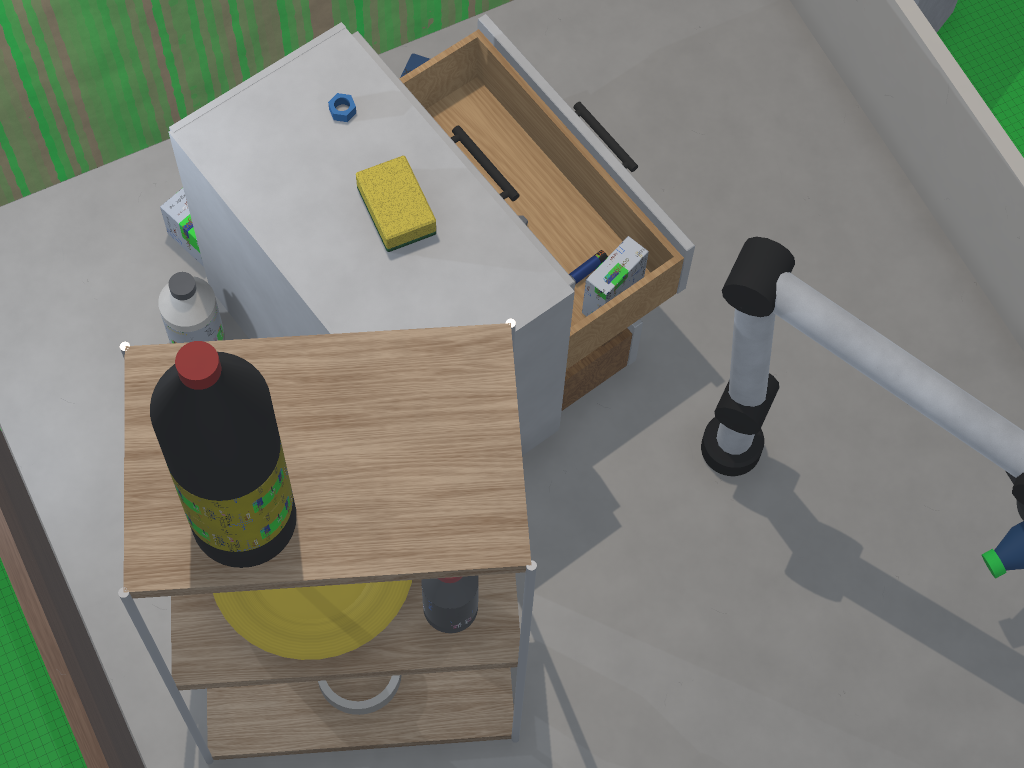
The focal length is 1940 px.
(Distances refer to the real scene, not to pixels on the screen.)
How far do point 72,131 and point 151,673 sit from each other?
977 mm

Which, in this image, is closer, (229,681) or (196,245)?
(229,681)

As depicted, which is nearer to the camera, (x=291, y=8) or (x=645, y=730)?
(x=645, y=730)

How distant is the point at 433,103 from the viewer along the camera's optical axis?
7.642 feet

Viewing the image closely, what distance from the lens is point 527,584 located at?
164.6 centimetres

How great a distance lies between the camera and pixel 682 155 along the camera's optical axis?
2.459 meters

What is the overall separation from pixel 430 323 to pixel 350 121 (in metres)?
0.252

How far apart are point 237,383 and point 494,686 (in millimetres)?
861

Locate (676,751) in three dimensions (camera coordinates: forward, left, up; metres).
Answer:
(2.144, -0.181, -0.405)

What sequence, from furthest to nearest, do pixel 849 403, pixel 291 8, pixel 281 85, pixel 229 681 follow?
1. pixel 291 8
2. pixel 849 403
3. pixel 281 85
4. pixel 229 681

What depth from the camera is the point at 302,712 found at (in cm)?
213.6

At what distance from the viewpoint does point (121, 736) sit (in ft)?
8.200

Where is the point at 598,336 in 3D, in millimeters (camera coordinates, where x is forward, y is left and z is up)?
(2176, -97, 53)

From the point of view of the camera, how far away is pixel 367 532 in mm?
1621

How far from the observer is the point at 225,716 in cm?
213.2

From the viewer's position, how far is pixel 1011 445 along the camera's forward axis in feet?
6.133

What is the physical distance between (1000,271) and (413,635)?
895mm

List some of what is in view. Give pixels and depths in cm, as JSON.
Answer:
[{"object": "nut", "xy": [342, 101], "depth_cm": 205.3}, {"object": "bottle", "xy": [450, 602], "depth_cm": 179.8}]
